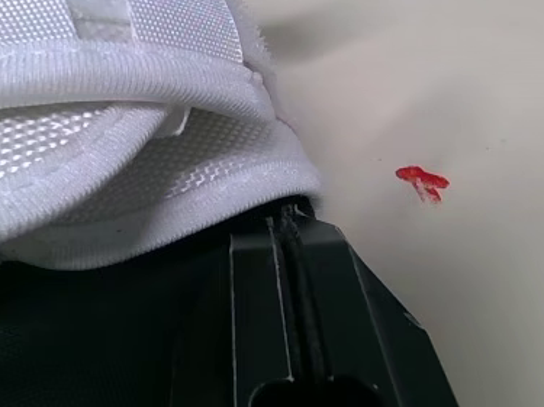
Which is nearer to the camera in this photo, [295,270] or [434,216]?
[295,270]

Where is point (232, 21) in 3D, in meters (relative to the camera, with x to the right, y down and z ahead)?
(-0.007, -0.031, 0.096)

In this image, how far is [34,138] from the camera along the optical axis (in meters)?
0.069

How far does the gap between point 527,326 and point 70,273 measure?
82mm

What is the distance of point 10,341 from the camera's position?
81 mm

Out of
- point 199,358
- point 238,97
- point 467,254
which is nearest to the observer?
point 199,358

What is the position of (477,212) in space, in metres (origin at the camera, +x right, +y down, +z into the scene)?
(0.045, 0.002, 0.128)

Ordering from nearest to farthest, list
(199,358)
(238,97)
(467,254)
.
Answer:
(199,358) < (238,97) < (467,254)

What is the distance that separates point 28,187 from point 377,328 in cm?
4.5

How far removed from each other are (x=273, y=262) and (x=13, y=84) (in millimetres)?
41

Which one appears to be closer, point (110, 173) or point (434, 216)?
point (110, 173)

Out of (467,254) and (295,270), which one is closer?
(295,270)

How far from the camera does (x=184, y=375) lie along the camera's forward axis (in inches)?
2.49

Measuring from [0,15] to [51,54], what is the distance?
0.41 inches

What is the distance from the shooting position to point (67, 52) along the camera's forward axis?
7.0cm

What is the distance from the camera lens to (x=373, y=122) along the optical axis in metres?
0.153

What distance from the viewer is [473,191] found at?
13.3 centimetres

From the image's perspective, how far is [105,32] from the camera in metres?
0.076

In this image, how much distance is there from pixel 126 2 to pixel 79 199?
30 millimetres

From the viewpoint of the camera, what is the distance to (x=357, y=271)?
7.4 cm

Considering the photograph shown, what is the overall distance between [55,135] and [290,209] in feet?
0.141

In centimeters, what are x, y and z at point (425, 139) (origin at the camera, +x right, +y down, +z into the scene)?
(3.9, -1.6, 14.8)

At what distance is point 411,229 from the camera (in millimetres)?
125
